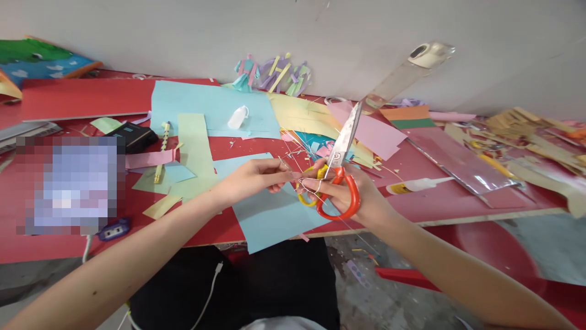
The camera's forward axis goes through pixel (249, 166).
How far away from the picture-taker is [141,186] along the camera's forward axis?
0.244m

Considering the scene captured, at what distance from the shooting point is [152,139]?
0.281 metres

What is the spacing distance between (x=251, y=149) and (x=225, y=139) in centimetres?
6.6

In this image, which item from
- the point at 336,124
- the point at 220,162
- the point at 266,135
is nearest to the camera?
the point at 220,162

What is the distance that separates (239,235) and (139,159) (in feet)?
0.796

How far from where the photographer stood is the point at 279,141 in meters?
0.357

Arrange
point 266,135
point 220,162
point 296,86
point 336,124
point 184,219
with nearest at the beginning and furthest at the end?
point 184,219
point 220,162
point 266,135
point 336,124
point 296,86

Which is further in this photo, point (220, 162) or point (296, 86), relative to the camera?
point (296, 86)

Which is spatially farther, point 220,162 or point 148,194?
point 220,162

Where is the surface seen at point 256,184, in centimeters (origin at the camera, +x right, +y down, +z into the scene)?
(0.9, 3.0, 18.3)

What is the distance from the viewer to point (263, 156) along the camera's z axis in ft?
1.057

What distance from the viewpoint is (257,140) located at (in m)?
0.347

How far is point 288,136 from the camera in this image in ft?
1.223

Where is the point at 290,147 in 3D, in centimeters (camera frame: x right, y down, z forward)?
(9.6, -6.2, 35.3)

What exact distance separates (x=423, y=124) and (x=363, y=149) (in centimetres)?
44.1

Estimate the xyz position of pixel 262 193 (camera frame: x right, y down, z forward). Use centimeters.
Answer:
(2.4, 6.4, 27.1)

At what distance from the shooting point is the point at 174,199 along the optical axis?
0.791 feet

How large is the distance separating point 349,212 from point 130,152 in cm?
35.9

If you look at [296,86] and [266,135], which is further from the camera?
[296,86]

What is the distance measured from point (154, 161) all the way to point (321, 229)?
330 mm

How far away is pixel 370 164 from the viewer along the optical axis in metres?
0.373

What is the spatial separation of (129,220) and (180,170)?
119 mm

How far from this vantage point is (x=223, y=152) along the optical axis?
31.0 centimetres
